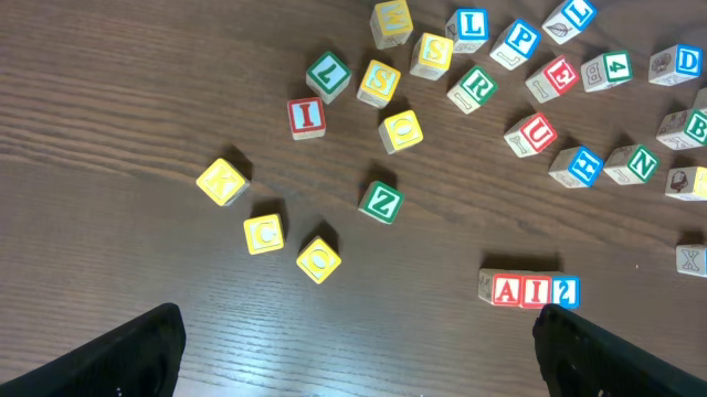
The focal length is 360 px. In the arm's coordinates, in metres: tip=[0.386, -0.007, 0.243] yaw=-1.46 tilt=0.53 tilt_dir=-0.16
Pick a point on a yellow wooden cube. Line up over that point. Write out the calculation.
Yellow wooden cube: at (317, 260)
Spot straight below the gripper: (316, 249)
Gap right in the picture ≈ 0.001 m
Gap up in the picture ≈ -0.010 m
Picture right, in the arm's axes = (cos(yaw), sin(yaw)) = (cos(-1.46), sin(-1.46)) = (0.111, -0.994)
Picture up, in the arm's axes = (-sin(yaw), cos(yaw)) = (0.994, 0.111)
Move = gap right × picture right + gap up × picture up = 0.001 × (0.111, -0.994) + (-0.010) × (0.994, 0.111) = (-0.010, -0.002) m
New position = tip + move = (0.386, -0.007) + (-0.010, -0.002) = (0.376, -0.009) m
Distance to move = √((-0.010)² + (-0.002)²) = 0.010 m
Lined up before the move (within 0.02 m)? 0.010 < 0.02, so yes
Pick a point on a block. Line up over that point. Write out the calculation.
Block: at (222, 182)
Spot straight below the gripper: (316, 249)
Gap right in the picture ≈ -0.080 m
Gap up in the picture ≈ 0.057 m
Picture right, in the arm's axes = (cos(yaw), sin(yaw)) = (cos(-1.46), sin(-1.46)) = (0.111, -0.994)
Picture up, in the arm's axes = (-sin(yaw), cos(yaw)) = (0.994, 0.111)
Move = gap right × picture right + gap up × picture up = -0.080 × (0.111, -0.994) + 0.057 × (0.994, 0.111) = (0.048, 0.086) m
New position = tip + move = (0.386, -0.007) + (0.048, 0.086) = (0.434, 0.079) m
Distance to move = √(0.048² + 0.086²) = 0.098 m
Lined up before the move (within 0.02 m)? 0.098 ≥ 0.02, so no
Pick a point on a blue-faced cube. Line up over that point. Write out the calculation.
Blue-faced cube: at (578, 164)
Spot straight below the gripper: (316, 249)
Gap right in the picture ≈ 0.254 m
Gap up in the picture ≈ 0.081 m
Picture right, in the arm's axes = (cos(yaw), sin(yaw)) = (cos(-1.46), sin(-1.46)) = (0.111, -0.994)
Picture up, in the arm's axes = (-sin(yaw), cos(yaw)) = (0.994, 0.111)
Move = gap right × picture right + gap up × picture up = 0.254 × (0.111, -0.994) + 0.081 × (0.994, 0.111) = (0.109, -0.243) m
New position = tip + move = (0.386, -0.007) + (0.109, -0.243) = (0.495, -0.250) m
Distance to move = √(0.109² + (-0.243)²) = 0.266 m
Lined up before the move (within 0.02 m)? 0.266 ≥ 0.02, so no
